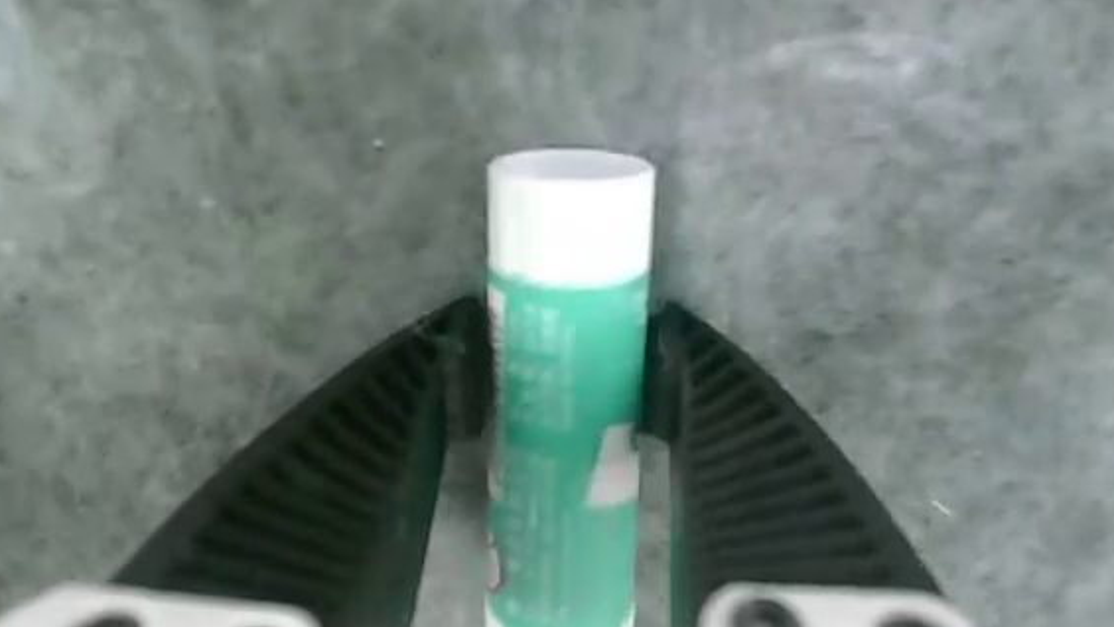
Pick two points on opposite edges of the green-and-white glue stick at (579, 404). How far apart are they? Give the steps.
Real size ≈ 1.9 cm
Edge pixels: (498, 403), (639, 405)
Apparent size = √((639 − 498)² + (405 − 403)²) = 141 px
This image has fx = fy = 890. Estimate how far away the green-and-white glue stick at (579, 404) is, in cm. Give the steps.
Depth = focal length × real size / apparent size = 890 × 1.9 / 141 = 12.0 cm
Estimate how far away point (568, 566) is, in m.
0.123
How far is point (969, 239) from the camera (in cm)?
11.5
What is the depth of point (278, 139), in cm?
11.2
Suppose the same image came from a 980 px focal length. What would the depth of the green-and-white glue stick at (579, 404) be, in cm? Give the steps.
Depth = focal length × real size / apparent size = 980 × 1.9 / 141 = 13.2 cm
